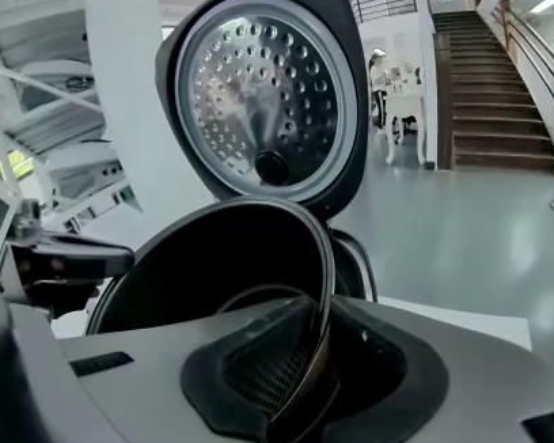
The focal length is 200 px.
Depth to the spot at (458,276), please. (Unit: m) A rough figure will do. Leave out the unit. 0.81
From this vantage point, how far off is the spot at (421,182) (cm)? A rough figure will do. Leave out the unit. 158
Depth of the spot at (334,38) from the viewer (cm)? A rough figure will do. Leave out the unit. 12
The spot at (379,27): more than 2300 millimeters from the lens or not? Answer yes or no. Yes.
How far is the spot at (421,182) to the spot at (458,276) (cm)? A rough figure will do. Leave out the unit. 109
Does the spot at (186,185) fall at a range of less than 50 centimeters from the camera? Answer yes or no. No.
